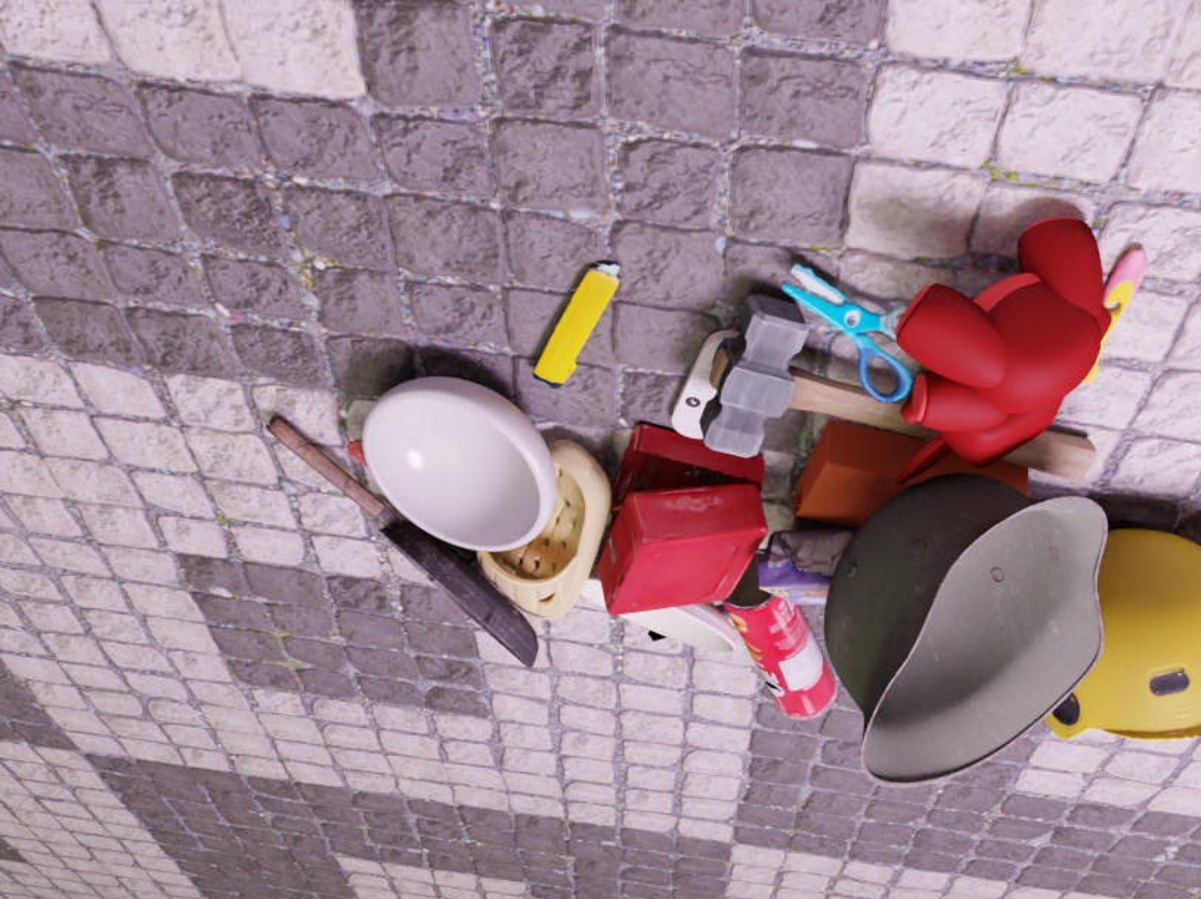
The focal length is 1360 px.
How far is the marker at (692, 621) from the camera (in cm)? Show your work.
Edge pixels: (642, 626), (728, 622)
Real size parallel to the image plane ≈ 9.1 cm
Apparent size = √((728 - 642)² + (626 - 622)²) = 86 px
Depth = focal length × real size / apparent size = 1360 × 9.1 / 86 = 143.9 cm
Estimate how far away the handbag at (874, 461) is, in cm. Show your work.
Edge pixels: (813, 447), (1029, 492)
Real size parallel to the image plane ≈ 18.7 cm
Apparent size = √((1029 - 813)² + (492 - 447)²) = 221 px
Depth = focal length × real size / apparent size = 1360 × 18.7 / 221 = 115.1 cm
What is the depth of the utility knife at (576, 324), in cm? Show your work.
Edge pixels: (610, 262), (546, 383)
Real size parallel to the image plane ≈ 10.7 cm
Apparent size = √((610 - 546)² + (383 - 262)²) = 137 px
Depth = focal length × real size / apparent size = 1360 × 10.7 / 137 = 106.2 cm
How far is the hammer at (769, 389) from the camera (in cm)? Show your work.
Edge pixels: (743, 327), (1085, 479)
Real size parallel to the image plane ≈ 29.4 cm
Apparent size = √((1085 - 743)² + (479 - 327)²) = 374 px
Depth = focal length × real size / apparent size = 1360 × 29.4 / 374 = 106.9 cm
